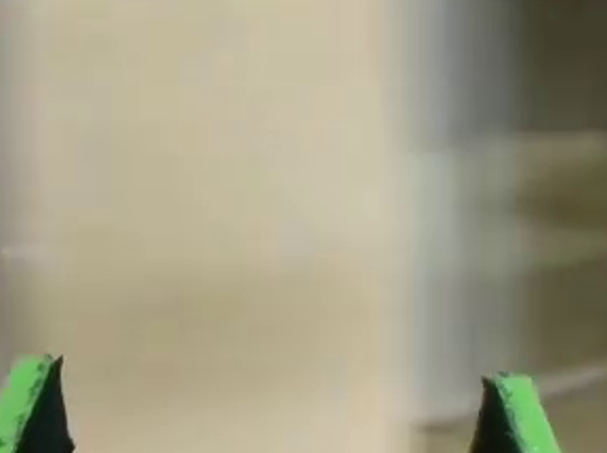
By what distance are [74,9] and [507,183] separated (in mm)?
265

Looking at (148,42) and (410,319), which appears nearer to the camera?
(148,42)

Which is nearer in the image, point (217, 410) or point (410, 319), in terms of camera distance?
point (217, 410)

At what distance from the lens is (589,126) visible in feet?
1.410

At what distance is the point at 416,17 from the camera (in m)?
0.389

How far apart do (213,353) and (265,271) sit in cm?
3.2

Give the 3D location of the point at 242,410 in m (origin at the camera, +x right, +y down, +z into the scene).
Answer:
(-0.020, 0.062, 0.252)

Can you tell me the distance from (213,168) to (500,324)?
0.240 m

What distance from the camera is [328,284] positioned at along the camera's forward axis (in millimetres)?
250

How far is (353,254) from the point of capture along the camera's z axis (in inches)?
9.81

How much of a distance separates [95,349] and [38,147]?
0.069 meters

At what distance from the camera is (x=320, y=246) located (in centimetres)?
24.8

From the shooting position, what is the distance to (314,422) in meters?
0.255

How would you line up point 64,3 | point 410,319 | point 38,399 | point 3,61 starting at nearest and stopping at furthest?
point 38,399 → point 64,3 → point 3,61 → point 410,319

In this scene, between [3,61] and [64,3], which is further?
[3,61]

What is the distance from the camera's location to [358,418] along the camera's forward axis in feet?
0.842

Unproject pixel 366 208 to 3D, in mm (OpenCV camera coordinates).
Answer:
(21, -6, 247)

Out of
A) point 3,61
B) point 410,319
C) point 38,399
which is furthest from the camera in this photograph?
point 410,319

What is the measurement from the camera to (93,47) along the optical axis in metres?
0.233

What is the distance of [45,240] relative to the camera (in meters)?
0.238

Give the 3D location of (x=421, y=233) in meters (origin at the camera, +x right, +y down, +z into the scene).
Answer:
(0.062, 0.004, 0.398)

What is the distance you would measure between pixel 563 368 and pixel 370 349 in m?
0.235

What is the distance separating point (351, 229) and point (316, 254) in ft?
0.047
